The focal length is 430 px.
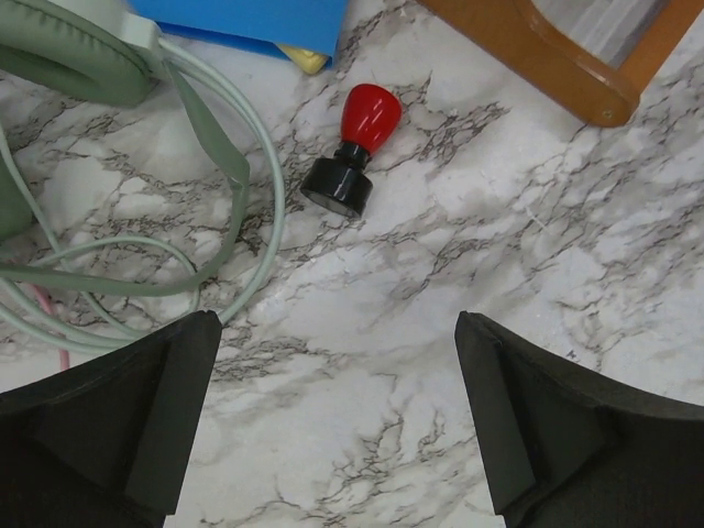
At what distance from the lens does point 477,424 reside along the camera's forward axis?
12.8 cm

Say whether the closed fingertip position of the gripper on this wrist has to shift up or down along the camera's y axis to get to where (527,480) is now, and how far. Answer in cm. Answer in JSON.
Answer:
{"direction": "down", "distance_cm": 2.6}

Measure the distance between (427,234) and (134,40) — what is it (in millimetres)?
200

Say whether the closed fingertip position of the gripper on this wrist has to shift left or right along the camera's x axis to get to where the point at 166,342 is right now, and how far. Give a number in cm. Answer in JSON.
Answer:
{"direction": "left", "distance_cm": 4.2}

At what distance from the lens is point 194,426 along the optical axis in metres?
0.13

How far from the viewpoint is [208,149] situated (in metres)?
0.24

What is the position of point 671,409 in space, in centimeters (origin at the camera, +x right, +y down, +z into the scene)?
(5.0, 2.2, 6.7)

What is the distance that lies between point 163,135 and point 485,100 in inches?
8.54

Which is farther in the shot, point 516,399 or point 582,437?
point 516,399

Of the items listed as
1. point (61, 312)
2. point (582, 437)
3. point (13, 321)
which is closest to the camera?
point (582, 437)

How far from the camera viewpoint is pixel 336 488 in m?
0.28

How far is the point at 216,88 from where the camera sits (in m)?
0.26

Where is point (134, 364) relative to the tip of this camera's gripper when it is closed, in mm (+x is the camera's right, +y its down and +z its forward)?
(-42, 2, -54)

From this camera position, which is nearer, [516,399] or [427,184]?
[516,399]

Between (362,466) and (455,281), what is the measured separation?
0.451 feet

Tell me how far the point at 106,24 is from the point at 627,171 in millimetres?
323

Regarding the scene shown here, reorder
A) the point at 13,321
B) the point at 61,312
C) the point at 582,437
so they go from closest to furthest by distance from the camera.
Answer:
the point at 582,437, the point at 13,321, the point at 61,312

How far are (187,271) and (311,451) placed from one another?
14.5 cm

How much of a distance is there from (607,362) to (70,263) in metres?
0.36

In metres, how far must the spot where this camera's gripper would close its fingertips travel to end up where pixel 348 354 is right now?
0.14

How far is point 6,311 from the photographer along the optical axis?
261 millimetres

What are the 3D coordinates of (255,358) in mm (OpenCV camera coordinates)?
(-66, 58, 284)

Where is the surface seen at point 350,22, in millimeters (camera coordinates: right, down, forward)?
(-4, -166, 288)

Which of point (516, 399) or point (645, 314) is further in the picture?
point (645, 314)

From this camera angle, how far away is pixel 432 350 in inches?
11.21

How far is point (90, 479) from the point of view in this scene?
0.08 metres

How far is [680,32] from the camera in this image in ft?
0.87
